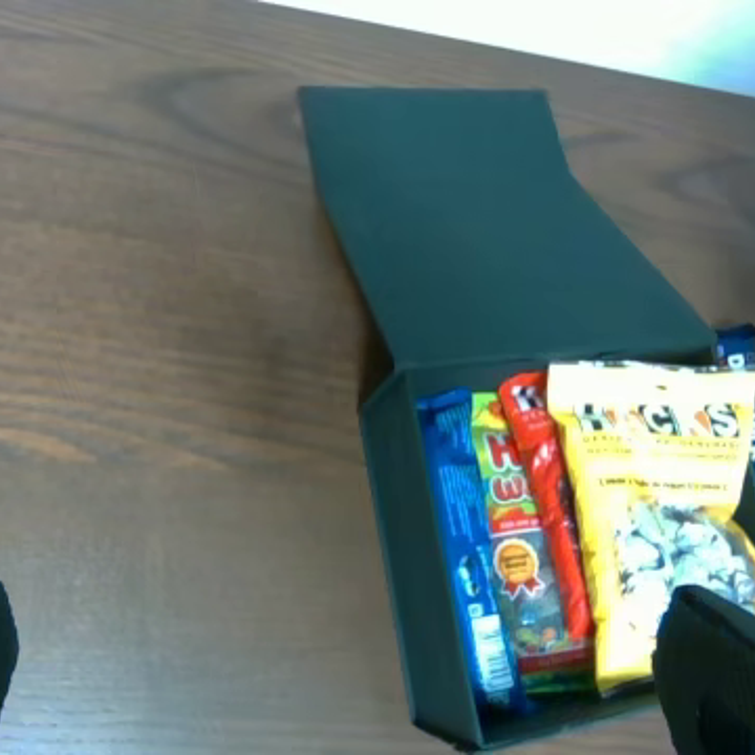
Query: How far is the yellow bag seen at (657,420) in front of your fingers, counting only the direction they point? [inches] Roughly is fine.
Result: 10 inches
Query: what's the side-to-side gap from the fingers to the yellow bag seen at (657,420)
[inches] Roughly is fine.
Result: right: 7 inches
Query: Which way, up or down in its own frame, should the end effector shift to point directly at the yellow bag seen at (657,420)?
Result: down
